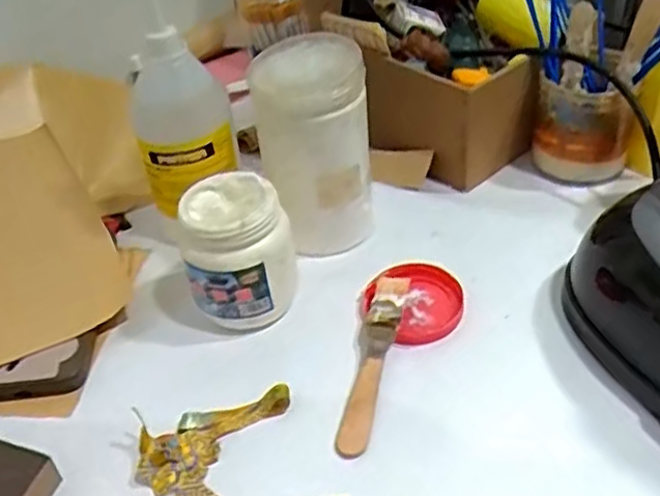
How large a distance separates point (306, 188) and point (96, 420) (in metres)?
0.222

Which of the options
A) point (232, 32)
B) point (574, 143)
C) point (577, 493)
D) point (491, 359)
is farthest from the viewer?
point (232, 32)

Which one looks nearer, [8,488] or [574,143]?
[8,488]

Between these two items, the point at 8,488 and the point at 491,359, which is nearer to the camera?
the point at 8,488

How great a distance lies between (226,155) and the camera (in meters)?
0.550

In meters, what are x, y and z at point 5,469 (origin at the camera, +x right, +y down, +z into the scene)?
(-0.191, 0.130, 0.416)

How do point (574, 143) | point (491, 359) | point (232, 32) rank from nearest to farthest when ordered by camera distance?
point (491, 359), point (574, 143), point (232, 32)

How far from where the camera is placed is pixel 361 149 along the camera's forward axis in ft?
1.733

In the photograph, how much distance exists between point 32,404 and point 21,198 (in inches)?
8.48

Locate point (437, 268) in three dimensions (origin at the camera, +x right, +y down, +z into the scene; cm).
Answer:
(8.1, 1.5, 53.1)

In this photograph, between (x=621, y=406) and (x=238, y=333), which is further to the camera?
(x=238, y=333)

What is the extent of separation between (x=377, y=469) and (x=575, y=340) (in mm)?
161

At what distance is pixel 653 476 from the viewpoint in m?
0.398

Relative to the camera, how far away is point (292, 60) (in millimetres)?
510

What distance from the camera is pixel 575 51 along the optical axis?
0.588 meters

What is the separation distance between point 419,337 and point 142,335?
0.204 metres

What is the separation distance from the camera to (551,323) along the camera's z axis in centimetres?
48.6

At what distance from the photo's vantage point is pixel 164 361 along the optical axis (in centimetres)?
49.2

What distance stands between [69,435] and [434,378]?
23.9cm

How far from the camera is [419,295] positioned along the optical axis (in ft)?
1.686

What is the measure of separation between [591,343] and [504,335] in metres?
0.056

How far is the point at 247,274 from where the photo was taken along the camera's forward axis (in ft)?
1.538

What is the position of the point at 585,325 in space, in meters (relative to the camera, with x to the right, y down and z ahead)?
(0.172, 0.052, 0.474)
